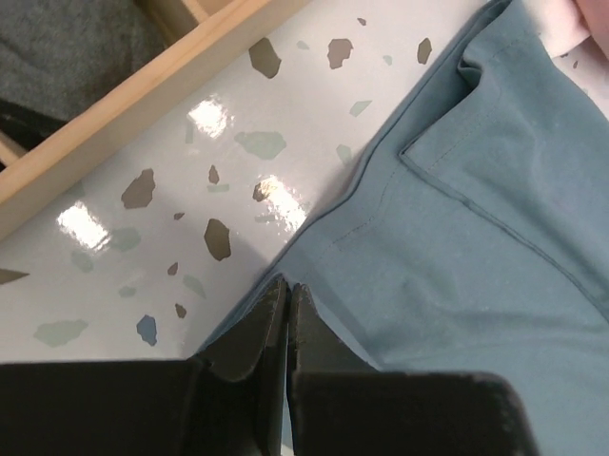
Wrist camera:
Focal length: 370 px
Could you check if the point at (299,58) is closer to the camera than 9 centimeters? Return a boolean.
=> False
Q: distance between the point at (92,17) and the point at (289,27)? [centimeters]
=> Approx. 9.0 centimeters.
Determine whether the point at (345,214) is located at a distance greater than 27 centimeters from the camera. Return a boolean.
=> False
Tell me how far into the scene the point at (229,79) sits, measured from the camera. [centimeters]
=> Approx. 17.5 centimeters.
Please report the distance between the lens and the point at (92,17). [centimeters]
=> Approx. 12.1 centimeters.
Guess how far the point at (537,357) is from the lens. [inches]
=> Approx. 10.1 inches.
